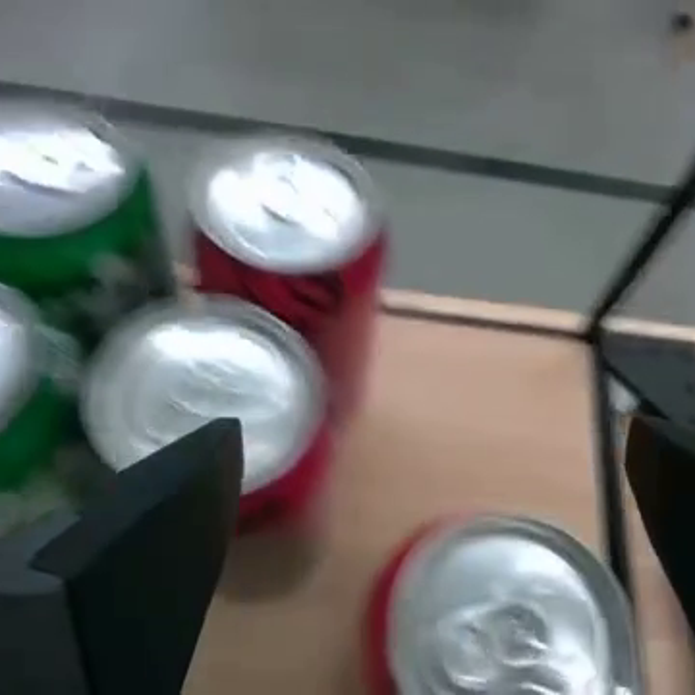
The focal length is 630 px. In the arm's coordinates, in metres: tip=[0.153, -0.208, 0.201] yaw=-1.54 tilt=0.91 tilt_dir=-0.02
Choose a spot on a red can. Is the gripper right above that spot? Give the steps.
Red can: at (510, 609)
Where the gripper would land: (423, 529)
Gap right in the image ≈ 0.019 m
Gap up in the image ≈ -0.019 m
Image right, in the arm's axes = (cos(yaw), sin(yaw)) = (cos(-1.54), sin(-1.54)) = (0.031, -1.000)
Image up, in the arm's axes = (-sin(yaw), cos(yaw)) = (1.000, 0.031)
Move = gap right × image right + gap up × image up = 0.019 × (0.031, -1.000) + (-0.019) × (1.000, 0.031) = (-0.018, -0.020) m
Target = tip + move = (0.153, -0.208) + (-0.018, -0.020) = (0.135, -0.228) m
Length of the move = √((-0.018)² + (-0.020)²) = 0.027 m
Lined up (within 0.02 m)? 0.027 ≥ 0.02, so no
